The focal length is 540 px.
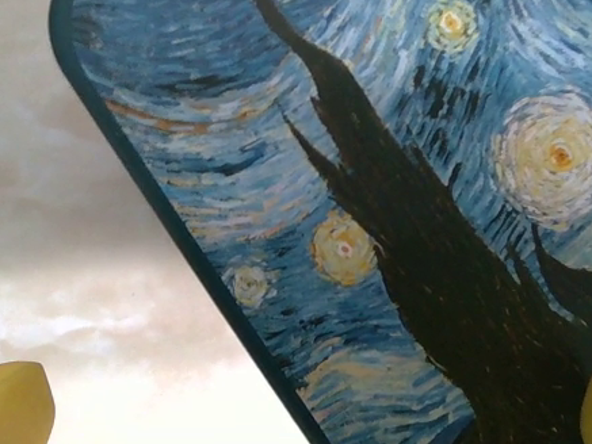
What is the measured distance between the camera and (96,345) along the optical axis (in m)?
0.156

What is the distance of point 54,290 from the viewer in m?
0.154

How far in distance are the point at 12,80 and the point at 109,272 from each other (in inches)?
2.37

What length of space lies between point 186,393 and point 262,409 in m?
0.023

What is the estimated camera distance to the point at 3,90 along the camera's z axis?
14.9 cm

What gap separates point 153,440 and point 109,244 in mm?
59

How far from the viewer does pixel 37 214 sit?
0.152 meters

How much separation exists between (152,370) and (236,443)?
1.31 inches

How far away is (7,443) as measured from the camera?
0.086 metres

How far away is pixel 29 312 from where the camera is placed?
0.153 metres

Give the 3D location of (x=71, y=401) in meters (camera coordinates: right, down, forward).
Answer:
(-0.064, 0.051, 0.156)

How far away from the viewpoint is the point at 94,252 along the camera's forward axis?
154 millimetres

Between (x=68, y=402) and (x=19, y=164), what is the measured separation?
6.9cm

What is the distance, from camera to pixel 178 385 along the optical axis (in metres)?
0.159

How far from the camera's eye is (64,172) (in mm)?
152

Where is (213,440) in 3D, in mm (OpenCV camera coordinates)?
(-24, 65, 161)

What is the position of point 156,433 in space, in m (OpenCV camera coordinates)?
(-0.041, 0.062, 0.159)

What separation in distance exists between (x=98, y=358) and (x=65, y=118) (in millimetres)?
69
